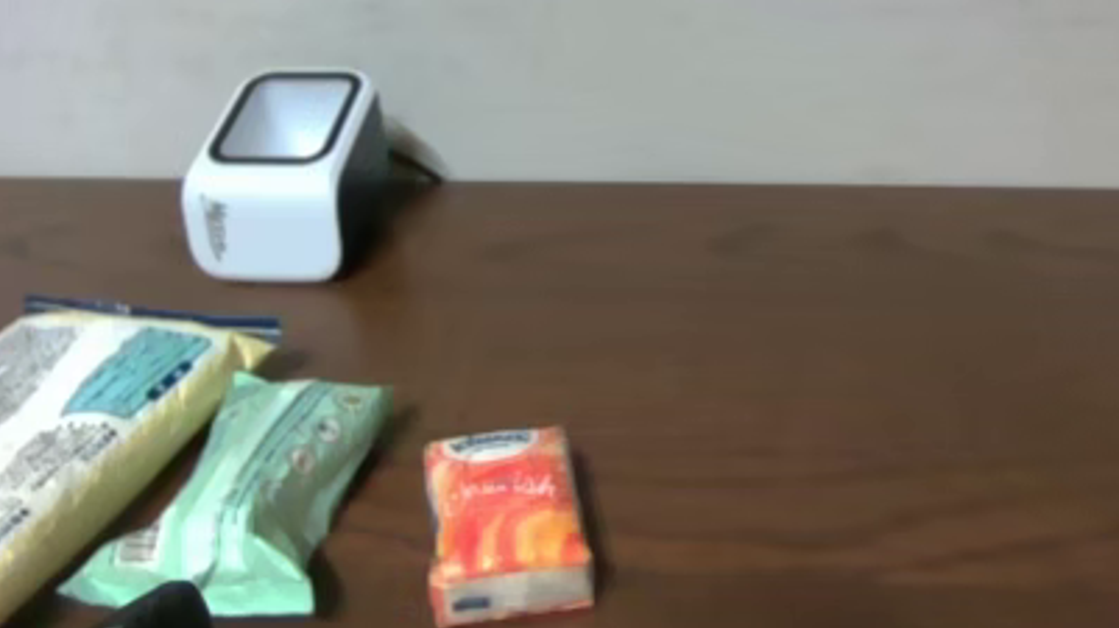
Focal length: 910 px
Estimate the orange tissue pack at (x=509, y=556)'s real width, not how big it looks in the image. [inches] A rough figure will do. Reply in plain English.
A grasp on the orange tissue pack at (x=509, y=556) requires a jaw opening of about 2 inches.
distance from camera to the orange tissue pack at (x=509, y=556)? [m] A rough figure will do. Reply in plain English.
The camera is separated from the orange tissue pack at (x=509, y=556) by 0.29 meters.
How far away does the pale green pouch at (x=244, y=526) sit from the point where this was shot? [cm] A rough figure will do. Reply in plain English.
Along the camera's viewing axis, the pale green pouch at (x=244, y=526) is 29 centimeters out.
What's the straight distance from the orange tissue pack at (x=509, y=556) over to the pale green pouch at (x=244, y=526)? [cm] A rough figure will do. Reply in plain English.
The orange tissue pack at (x=509, y=556) and the pale green pouch at (x=244, y=526) sit about 9 centimeters from each other.
